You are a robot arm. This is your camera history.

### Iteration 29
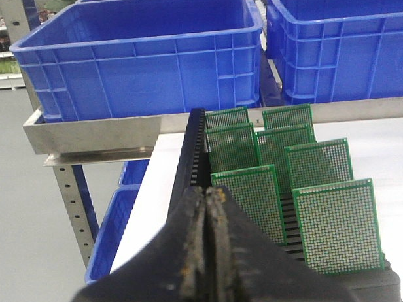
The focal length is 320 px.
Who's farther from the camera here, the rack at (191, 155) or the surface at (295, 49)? Of the rack at (191, 155) and the surface at (295, 49), the one with the larger depth is the surface at (295, 49).

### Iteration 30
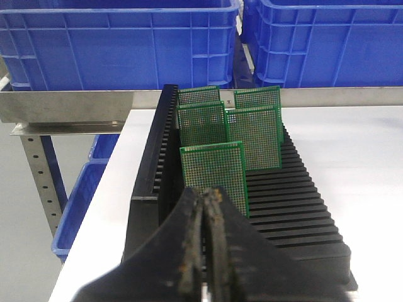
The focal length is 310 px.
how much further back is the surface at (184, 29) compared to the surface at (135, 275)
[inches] The distance from the camera to the surface at (184, 29) minus the distance to the surface at (135, 275) comes out to 17.8 in.
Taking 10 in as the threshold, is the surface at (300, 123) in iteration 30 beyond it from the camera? Yes
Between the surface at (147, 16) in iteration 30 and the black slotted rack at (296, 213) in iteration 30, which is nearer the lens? In the comparison between the black slotted rack at (296, 213) in iteration 30 and the surface at (147, 16) in iteration 30, the closer to the camera is the black slotted rack at (296, 213) in iteration 30.
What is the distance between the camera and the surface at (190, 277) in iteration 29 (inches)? The surface at (190, 277) in iteration 29 sits 2.6 in from the camera.
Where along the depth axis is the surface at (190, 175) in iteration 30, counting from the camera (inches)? Seen from the camera, the surface at (190, 175) in iteration 30 lies at a depth of 11.8 in.
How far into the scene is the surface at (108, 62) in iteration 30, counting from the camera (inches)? The camera sees the surface at (108, 62) in iteration 30 at a depth of 21.6 in.
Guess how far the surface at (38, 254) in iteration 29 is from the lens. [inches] Looking through the camera, the surface at (38, 254) in iteration 29 is about 58.5 in away.
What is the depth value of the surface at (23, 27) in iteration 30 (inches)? The depth at the surface at (23, 27) in iteration 30 is 19.8 in.
